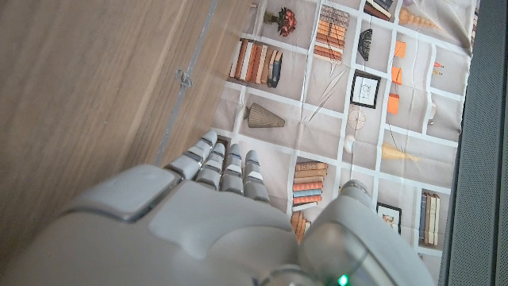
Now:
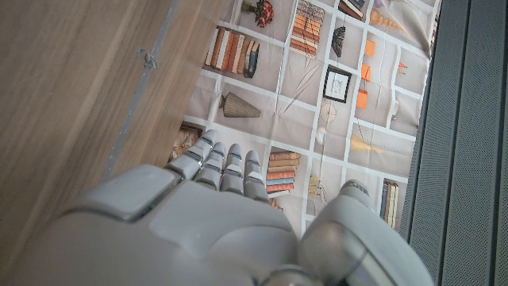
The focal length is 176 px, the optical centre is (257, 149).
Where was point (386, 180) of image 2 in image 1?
[424, 191]
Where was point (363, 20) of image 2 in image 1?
[392, 20]
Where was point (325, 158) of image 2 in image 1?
[354, 168]
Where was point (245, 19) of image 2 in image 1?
[268, 29]
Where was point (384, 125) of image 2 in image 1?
[420, 131]
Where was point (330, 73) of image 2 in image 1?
[357, 78]
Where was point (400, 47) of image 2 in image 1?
[435, 45]
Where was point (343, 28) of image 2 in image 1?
[370, 30]
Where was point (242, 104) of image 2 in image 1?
[266, 114]
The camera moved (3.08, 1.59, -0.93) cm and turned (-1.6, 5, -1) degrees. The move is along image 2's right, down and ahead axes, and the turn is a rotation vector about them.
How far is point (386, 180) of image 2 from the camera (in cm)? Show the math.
Same point in image 1: (424, 191)
Lens distortion: small
Without the rotation = (424, 191) rotated by (1.6, -5, 1) degrees = (395, 186)
Disparity in x = 395 - 386 = 9 px, too small to triangulate
Depth by eye: about 67.8 cm
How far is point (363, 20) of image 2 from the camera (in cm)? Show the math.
Same point in image 1: (392, 20)
Lens distortion: small, but non-square pixels can throw off triangulation
Depth by eye: about 68.7 cm
